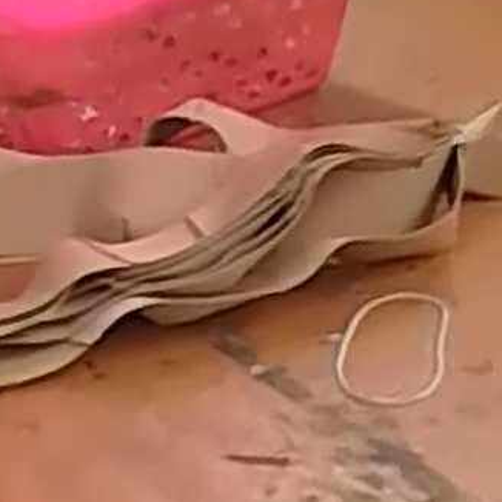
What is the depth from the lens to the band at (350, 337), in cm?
56.2
